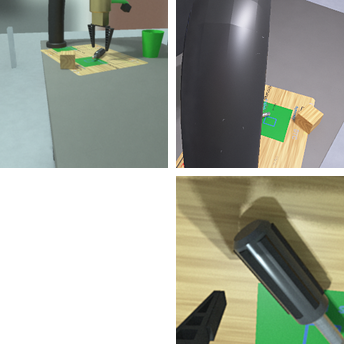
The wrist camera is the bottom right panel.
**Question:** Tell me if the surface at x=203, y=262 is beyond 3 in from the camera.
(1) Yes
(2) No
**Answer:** 1

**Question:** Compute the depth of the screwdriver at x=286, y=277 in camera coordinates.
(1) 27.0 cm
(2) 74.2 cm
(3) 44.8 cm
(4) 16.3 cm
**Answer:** 4

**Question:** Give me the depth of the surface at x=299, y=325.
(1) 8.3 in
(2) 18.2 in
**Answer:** 1

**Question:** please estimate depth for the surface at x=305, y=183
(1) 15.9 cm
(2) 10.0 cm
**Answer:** 1

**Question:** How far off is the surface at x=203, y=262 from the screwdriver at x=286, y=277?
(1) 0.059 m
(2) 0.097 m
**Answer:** 1

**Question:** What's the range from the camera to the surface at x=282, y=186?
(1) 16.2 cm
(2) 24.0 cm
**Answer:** 1

